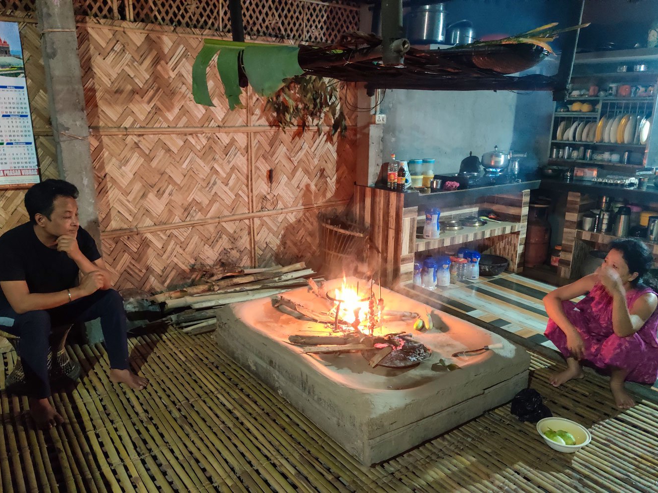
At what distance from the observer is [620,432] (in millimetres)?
2916

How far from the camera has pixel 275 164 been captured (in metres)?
5.26

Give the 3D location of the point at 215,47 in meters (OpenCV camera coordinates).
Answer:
(-0.72, -1.27, 3.14)

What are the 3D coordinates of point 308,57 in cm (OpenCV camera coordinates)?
(-10, -91, 237)

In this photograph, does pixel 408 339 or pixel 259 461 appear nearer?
pixel 259 461

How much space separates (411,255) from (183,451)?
3460mm

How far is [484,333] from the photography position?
3.44 meters

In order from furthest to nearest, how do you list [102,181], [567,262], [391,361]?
[567,262], [102,181], [391,361]

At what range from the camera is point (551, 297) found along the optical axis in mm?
3414

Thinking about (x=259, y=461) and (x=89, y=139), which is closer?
(x=259, y=461)

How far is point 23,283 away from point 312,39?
12.3 ft

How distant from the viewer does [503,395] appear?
315cm

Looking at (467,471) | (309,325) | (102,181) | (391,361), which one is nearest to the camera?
(467,471)

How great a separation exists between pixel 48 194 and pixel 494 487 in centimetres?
301

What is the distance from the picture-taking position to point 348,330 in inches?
138

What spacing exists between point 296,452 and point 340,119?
3744 mm

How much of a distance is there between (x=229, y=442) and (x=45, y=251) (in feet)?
5.58

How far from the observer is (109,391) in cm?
328

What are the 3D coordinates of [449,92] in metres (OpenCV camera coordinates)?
(1.48, -1.89, 6.06)

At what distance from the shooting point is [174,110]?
4526 millimetres

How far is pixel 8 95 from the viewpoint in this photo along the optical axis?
3.67 metres

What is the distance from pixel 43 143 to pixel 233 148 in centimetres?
168

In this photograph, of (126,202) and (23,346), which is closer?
(23,346)
